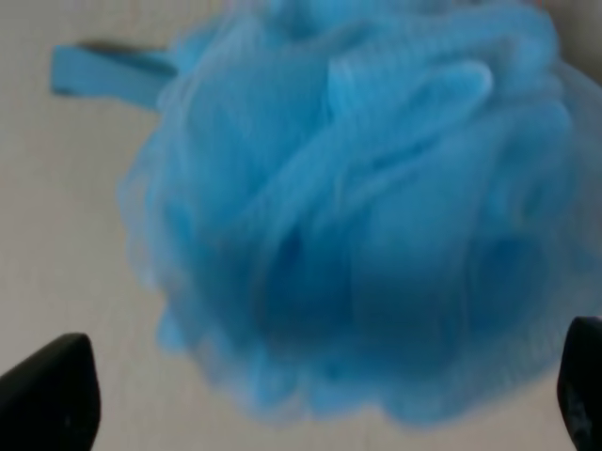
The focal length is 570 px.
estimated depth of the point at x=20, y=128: 0.26 m
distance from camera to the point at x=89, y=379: 0.12 m
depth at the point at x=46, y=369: 0.10 m
